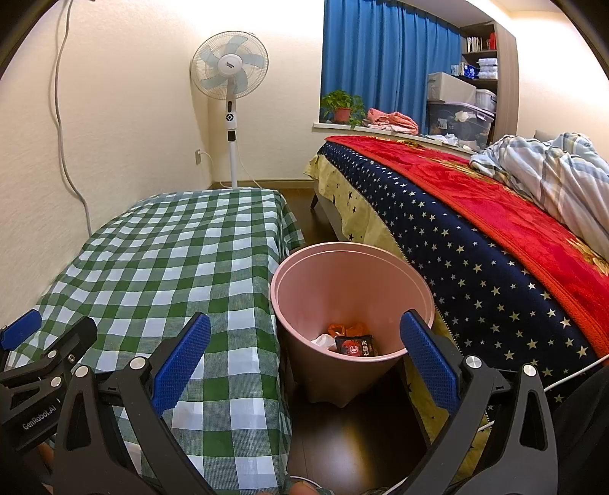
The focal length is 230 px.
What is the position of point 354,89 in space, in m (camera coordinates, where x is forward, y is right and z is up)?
(1.841, 0.491, 1.559)

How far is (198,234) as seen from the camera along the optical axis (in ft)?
1.424

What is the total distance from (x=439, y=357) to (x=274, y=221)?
1.430 feet

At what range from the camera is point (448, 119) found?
1712 millimetres

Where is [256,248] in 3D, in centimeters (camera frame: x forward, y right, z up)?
(38.7, -7.9, 0.3)

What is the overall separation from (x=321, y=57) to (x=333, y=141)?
2.889 feet

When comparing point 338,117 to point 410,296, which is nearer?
point 410,296

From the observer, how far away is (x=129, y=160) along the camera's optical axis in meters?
0.555

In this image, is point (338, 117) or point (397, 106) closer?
point (338, 117)

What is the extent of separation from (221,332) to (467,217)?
35.6 centimetres

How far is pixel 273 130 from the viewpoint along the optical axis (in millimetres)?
1451

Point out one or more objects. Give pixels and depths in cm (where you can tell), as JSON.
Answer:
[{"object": "black packet", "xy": [356, 345], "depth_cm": 44.3}, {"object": "pink bin", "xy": [351, 289], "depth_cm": 47.0}, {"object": "standing fan", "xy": [230, 76], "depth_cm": 97.0}, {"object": "bed", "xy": [473, 232], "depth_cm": 25.5}, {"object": "checked table", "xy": [178, 259], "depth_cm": 36.6}, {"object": "white scrap", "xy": [322, 340]}]

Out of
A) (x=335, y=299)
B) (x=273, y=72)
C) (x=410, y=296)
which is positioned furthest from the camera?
(x=273, y=72)

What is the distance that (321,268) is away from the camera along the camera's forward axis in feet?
1.442

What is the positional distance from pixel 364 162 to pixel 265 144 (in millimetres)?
1112

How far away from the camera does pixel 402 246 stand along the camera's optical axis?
407mm

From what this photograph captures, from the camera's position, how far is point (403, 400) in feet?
1.422

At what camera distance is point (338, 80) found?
5.859 feet
